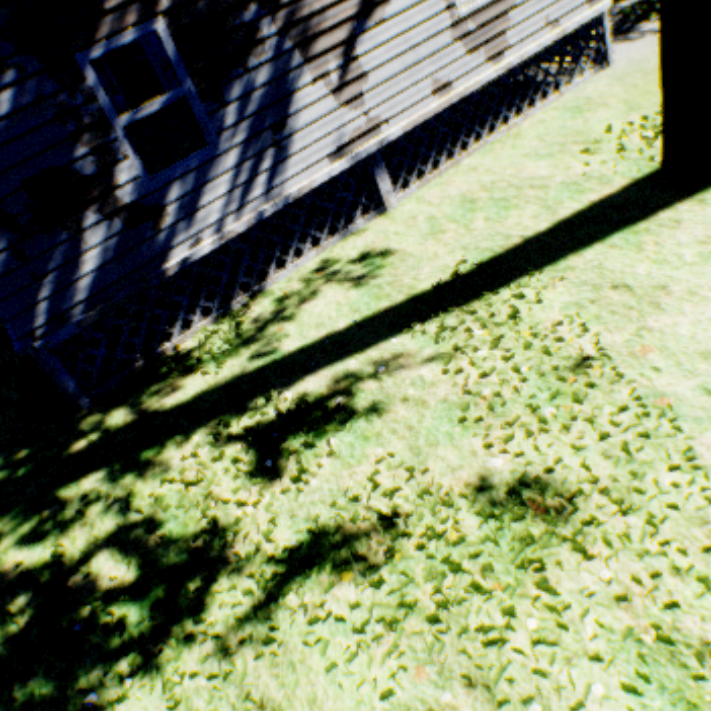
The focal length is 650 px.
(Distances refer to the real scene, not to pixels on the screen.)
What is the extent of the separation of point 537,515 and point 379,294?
3.63 metres

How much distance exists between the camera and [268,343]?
7.73m

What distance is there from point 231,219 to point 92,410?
9.50ft

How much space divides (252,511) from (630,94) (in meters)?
8.41

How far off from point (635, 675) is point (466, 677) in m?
0.95

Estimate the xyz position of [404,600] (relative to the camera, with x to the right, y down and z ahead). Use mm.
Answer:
(325, 1653, 4580)

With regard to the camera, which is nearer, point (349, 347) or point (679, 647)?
point (679, 647)

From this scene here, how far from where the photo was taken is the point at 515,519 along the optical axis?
4829 millimetres

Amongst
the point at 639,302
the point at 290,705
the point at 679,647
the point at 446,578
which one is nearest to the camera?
the point at 679,647

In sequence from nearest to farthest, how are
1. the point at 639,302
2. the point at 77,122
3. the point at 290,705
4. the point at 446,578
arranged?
the point at 290,705 → the point at 446,578 → the point at 639,302 → the point at 77,122

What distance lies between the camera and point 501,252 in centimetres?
759

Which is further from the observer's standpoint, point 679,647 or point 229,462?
point 229,462

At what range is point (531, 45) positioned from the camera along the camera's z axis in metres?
9.67

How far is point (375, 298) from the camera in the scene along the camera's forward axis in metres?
7.71

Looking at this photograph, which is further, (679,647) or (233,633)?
(233,633)

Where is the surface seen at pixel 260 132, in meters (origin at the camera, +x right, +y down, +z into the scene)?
(-1.19, -2.78, 7.83)

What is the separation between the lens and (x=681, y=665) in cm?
382

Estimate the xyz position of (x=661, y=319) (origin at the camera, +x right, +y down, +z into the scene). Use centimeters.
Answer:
(275, -35, 591)

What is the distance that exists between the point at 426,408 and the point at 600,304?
1999 mm

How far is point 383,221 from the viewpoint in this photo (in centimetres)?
918

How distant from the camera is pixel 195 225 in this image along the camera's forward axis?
308 inches

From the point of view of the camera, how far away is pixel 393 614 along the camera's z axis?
4.57 metres

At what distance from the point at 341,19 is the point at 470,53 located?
226 centimetres
